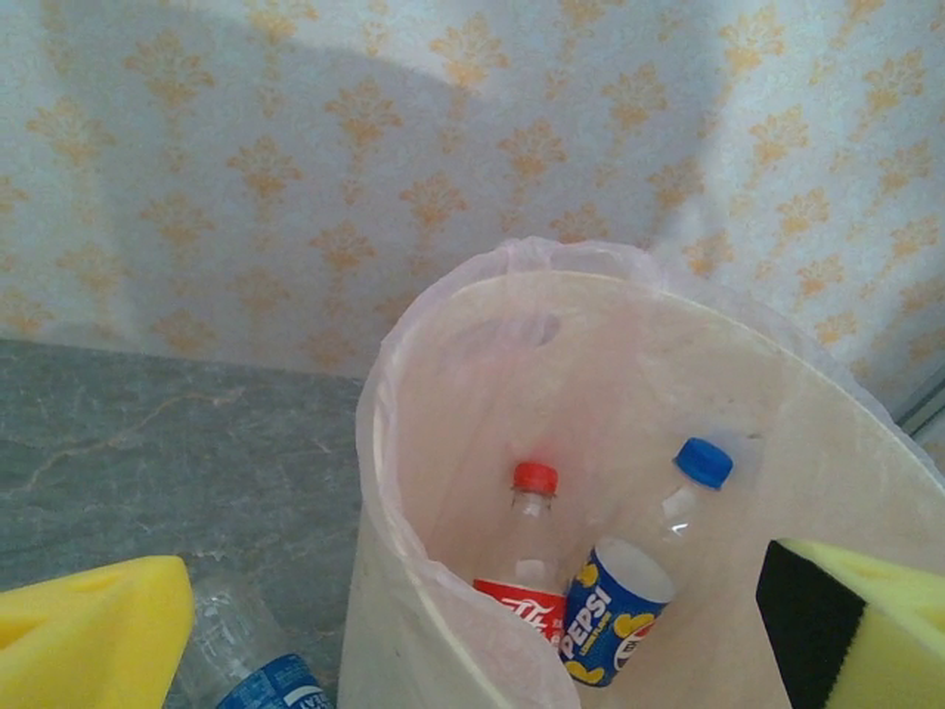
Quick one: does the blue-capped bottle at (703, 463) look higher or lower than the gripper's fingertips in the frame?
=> higher
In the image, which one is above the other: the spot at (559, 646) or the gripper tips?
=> the gripper tips
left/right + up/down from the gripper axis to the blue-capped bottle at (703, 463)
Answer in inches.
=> right 5.4 in and down 5.3 in
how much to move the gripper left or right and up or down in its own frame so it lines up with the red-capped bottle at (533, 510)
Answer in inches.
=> right 1.6 in and down 7.6 in
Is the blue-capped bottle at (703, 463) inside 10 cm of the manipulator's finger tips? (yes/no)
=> no
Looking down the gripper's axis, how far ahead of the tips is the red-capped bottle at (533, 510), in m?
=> approximately 0.241 m
